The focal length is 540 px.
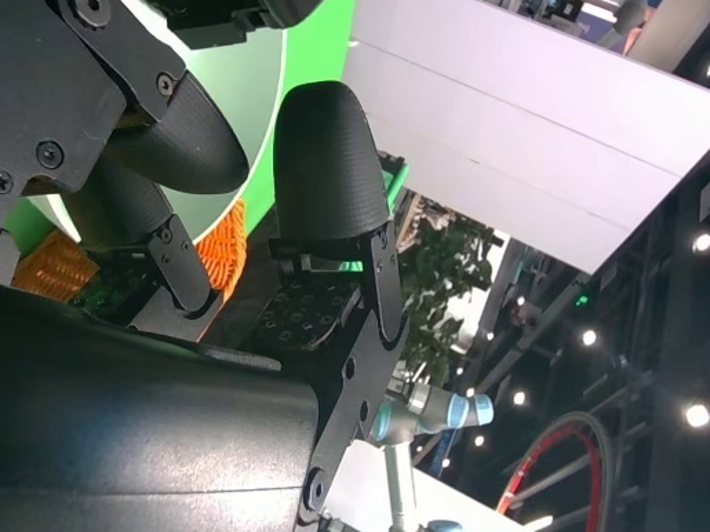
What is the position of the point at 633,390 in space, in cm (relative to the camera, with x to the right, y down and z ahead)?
(232.8, 104.4, 457.2)

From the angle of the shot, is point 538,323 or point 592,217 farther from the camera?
point 538,323

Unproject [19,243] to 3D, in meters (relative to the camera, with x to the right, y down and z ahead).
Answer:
(-0.222, -0.015, 0.342)

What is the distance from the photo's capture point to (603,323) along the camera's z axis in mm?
5587

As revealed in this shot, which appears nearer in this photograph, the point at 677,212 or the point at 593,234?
the point at 593,234

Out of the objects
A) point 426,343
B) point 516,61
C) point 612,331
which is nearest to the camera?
point 516,61

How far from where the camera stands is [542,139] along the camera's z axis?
2572 mm

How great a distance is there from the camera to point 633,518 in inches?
160.65

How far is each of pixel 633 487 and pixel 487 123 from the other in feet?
10.648

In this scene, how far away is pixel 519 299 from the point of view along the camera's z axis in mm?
6032

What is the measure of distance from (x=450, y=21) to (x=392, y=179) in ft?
4.832

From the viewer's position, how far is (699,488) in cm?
338.5

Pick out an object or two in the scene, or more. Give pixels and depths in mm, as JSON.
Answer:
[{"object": "bowl", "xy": [259, 110], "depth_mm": 416}]

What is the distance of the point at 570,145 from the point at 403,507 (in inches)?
70.62

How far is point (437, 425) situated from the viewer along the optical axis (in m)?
1.305

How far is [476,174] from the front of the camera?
2.825 meters

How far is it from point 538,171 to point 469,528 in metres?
1.668

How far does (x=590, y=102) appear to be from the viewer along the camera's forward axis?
7.845ft
